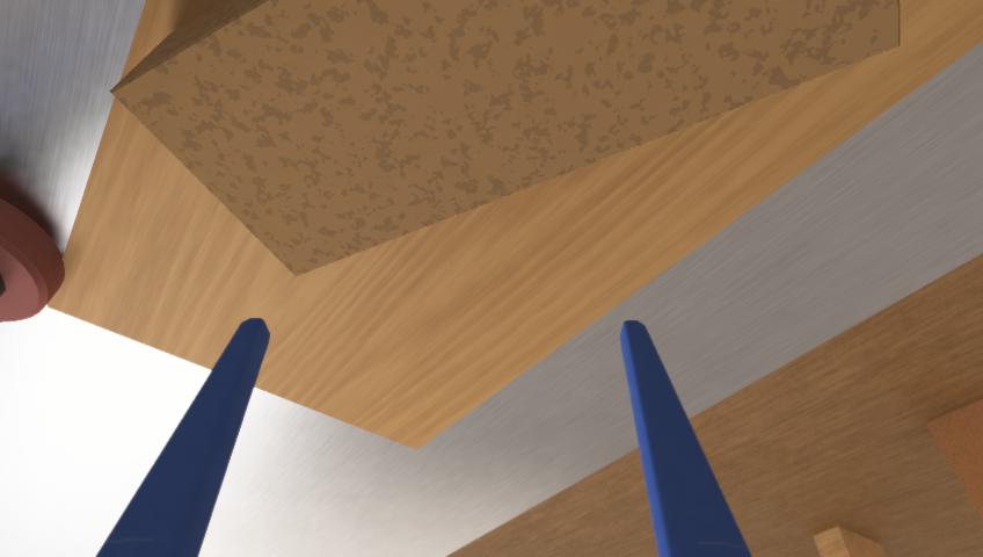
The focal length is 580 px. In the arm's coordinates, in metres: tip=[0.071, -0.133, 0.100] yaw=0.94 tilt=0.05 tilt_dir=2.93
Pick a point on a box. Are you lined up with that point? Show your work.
Box: at (457, 98)
Spot straight below the gripper: (470, 93)
Gap right in the image: about -0.005 m
Gap up in the image: about -0.002 m
Image right, in the arm's axes = (cos(yaw), sin(yaw)) = (cos(0.94), sin(0.94)) = (0.590, 0.808)
Image up, in the arm's axes = (-sin(yaw), cos(yaw)) = (-0.808, 0.590)
Move = gap right * image right + gap up * image up = -0.005 * (0.590, 0.808) + (-0.002) * (-0.808, 0.590) = (-0.001, -0.005) m
Goal = tip + move = (0.071, -0.133) + (-0.001, -0.005) = (0.070, -0.138) m
Length of the move = sqrt((-0.001)^2 + (-0.005)^2) = 0.005 m
Lined up (within 0.02 m)? 0.005 < 0.02, so yes
